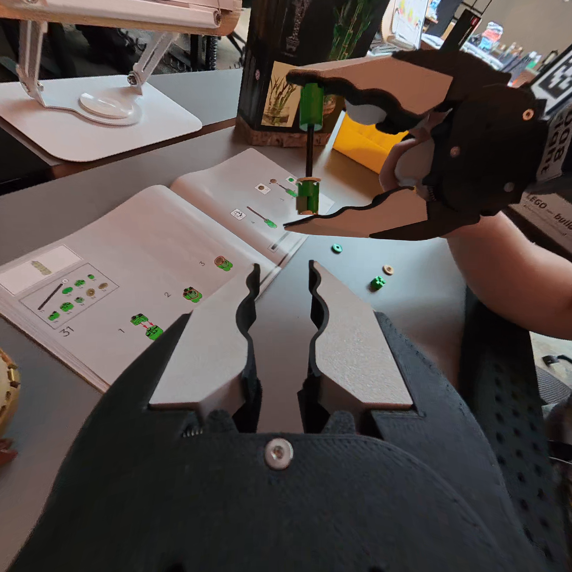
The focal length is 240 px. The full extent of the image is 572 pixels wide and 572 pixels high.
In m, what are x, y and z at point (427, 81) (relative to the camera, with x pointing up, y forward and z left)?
(0.126, 0.148, -0.087)

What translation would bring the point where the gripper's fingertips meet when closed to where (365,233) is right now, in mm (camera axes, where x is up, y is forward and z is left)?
(24, 21, -59)

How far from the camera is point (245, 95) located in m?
0.391

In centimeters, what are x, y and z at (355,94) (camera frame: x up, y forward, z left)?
(12.5, 15.6, -4.6)

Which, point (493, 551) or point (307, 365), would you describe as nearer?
point (493, 551)

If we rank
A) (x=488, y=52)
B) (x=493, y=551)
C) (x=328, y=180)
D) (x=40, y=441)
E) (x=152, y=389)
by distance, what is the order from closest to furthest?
(x=493, y=551)
(x=152, y=389)
(x=40, y=441)
(x=328, y=180)
(x=488, y=52)

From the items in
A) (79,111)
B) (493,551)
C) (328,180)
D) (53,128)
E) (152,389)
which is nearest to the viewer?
(493,551)

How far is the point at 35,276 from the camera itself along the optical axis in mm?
201

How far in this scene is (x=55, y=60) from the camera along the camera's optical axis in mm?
1401

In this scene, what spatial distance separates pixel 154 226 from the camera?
0.845ft

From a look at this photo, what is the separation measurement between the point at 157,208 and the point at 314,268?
0.225 meters

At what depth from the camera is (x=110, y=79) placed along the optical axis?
380 millimetres

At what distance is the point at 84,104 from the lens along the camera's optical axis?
1.048 ft

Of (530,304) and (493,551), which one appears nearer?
(493,551)

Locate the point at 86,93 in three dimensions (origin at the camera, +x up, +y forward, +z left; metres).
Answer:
(0.267, 0.334, 0.277)

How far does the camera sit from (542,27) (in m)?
4.037

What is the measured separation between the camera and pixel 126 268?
23.0 centimetres

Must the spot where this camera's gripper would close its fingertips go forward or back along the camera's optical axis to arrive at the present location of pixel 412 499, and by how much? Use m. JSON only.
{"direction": "back", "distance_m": 0.109}

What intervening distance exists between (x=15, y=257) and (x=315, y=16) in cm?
44.4

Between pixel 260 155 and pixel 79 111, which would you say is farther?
pixel 260 155

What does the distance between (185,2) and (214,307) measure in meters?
0.368

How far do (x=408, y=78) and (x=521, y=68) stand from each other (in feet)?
16.994

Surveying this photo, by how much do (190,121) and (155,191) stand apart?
0.201m

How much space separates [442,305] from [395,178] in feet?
0.766

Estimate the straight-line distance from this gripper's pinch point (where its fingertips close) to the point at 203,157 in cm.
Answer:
30.2

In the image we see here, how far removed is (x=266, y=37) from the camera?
0.319 metres

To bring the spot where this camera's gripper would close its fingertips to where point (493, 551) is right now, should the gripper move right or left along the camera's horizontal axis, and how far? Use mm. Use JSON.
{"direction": "right", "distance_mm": 34}
